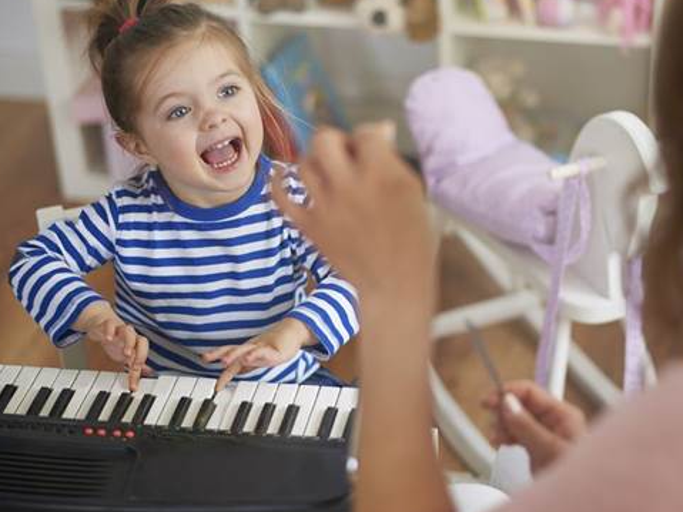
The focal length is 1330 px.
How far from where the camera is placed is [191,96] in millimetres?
1469

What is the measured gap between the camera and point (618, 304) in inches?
72.5

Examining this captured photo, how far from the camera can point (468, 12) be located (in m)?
2.73

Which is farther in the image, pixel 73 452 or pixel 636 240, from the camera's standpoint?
pixel 636 240

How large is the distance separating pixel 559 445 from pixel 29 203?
2.23 metres

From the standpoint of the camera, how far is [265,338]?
141 centimetres

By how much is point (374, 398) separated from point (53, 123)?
2332 millimetres

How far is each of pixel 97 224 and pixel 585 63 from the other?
66.8 inches

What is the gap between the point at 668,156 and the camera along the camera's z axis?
71 cm

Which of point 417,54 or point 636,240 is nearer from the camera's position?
point 636,240

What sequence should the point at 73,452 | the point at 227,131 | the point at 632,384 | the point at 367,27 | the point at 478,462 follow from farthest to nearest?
the point at 367,27 → the point at 478,462 → the point at 632,384 → the point at 227,131 → the point at 73,452

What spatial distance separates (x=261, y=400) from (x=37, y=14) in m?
1.86

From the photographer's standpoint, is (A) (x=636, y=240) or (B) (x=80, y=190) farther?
(B) (x=80, y=190)

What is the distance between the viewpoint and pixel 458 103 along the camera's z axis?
221 cm

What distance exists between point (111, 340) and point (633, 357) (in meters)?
0.73

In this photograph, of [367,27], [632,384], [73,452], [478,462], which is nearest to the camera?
[73,452]

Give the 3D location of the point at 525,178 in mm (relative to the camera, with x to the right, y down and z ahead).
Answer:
(283, -118, 2037)

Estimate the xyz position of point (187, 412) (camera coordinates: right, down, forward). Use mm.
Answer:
(-146, 149, 1267)

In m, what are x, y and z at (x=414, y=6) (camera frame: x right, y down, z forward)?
(0.15, -0.50, 2.67)

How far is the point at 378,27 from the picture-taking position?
269cm

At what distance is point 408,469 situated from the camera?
809 mm

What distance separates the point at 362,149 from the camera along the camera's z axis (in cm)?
79

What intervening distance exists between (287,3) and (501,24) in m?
0.45
